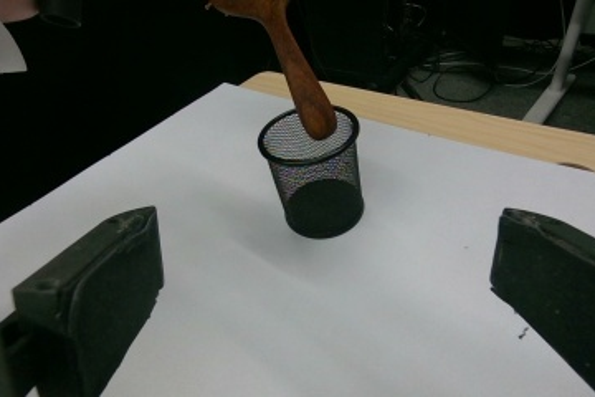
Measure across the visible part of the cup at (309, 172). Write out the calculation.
True span ≈ 7.4 cm
Edges: (273, 175), (357, 170)
Span in pixels = √((357 − 273)² + (175 − 170)²) = 84 px
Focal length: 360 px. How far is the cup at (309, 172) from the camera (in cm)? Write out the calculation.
Distance = focal length × true span ÷ span in pixels = 360 × 7.4 ÷ 84 = 31.7 cm
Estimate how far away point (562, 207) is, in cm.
31.7
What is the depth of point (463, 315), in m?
0.268
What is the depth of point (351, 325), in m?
0.281
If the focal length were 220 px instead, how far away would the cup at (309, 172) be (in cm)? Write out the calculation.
Distance = focal length × true span ÷ span in pixels = 220 × 7.4 ÷ 84 = 19.4 cm
